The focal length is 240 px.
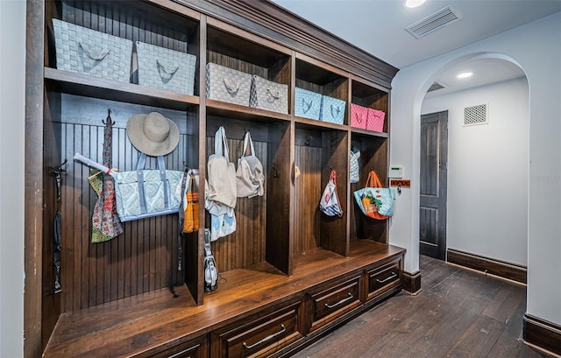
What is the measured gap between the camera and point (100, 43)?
52.1 inches

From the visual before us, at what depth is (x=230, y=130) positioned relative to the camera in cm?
209

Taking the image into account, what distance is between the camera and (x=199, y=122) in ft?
5.20

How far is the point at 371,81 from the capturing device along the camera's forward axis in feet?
9.11

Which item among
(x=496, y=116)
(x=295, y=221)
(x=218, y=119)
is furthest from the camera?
(x=496, y=116)

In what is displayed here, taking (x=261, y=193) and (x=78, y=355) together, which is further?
(x=261, y=193)

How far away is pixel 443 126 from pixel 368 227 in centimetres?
217

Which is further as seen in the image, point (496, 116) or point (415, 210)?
point (496, 116)

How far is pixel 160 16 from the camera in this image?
1.56 m

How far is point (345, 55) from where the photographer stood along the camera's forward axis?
244cm

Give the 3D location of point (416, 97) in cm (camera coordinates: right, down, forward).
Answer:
(158, -94, 280)

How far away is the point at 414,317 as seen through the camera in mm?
2297

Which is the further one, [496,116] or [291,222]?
[496,116]

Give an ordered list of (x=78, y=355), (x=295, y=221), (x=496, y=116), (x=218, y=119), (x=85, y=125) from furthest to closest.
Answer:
(x=496, y=116), (x=295, y=221), (x=218, y=119), (x=85, y=125), (x=78, y=355)

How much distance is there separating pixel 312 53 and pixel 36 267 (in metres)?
2.34

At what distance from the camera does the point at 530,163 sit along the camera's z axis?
203cm

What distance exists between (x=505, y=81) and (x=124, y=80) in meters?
4.50

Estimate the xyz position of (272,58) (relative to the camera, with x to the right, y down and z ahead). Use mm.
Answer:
(-72, -1050, 2100)

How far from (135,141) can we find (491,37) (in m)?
3.20

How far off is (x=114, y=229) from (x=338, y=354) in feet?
6.02

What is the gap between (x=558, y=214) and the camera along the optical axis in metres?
1.89

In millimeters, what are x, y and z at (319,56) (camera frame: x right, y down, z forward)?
(361, -1134, 2236)

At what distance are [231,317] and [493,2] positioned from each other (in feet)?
9.47
